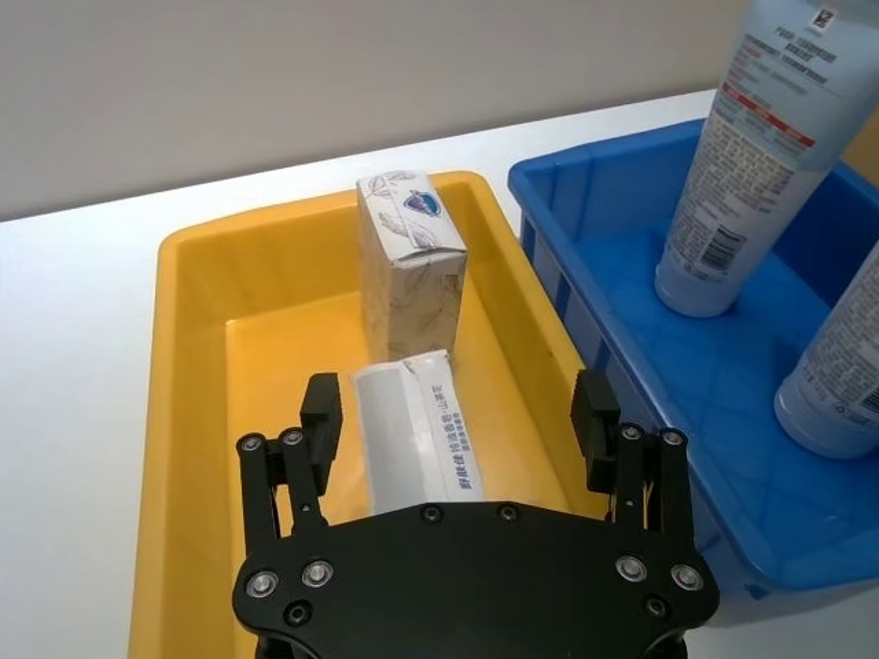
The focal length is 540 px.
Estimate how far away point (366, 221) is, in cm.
24.5
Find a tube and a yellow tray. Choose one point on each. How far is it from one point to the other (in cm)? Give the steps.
Tube: pixel (798, 92), depth ~ 21.4 cm
Yellow tray: pixel (257, 295), depth ~ 33.0 cm
Difference across the image ~ 26.6 cm
Depth difference = 33.0 - 21.4 = 11.6 cm
Straight-line distance = sqrt(difference across the image**2 + depth difference**2) = sqrt(26.6**2 + 11.6**2) = 29.0 cm
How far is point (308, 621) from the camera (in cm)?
9.7
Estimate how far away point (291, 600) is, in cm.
10.0
